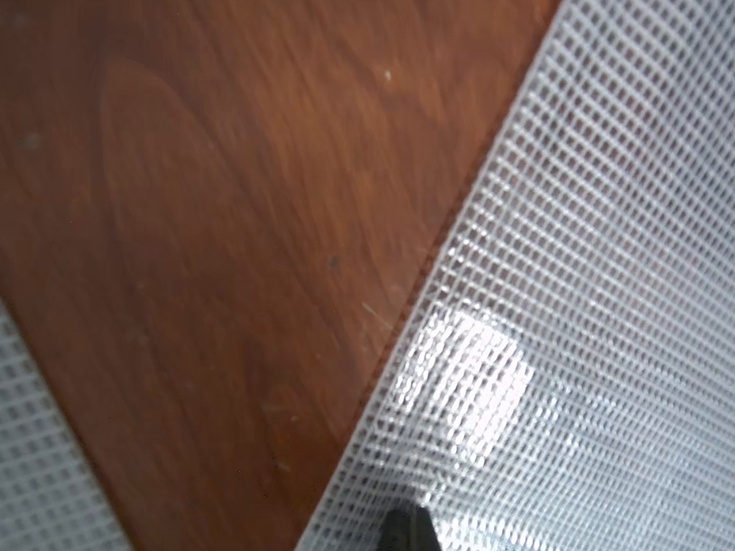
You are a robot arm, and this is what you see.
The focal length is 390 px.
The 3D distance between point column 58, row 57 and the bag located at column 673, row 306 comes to 13.6 cm.
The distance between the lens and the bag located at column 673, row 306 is 9.0 cm.
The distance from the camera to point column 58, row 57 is 7.2 cm.
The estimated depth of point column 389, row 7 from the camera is 7.6 cm.
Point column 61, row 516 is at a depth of 8.4 cm.
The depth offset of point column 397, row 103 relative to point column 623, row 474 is -2.0 cm.
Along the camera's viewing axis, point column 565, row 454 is 9.6 cm out.
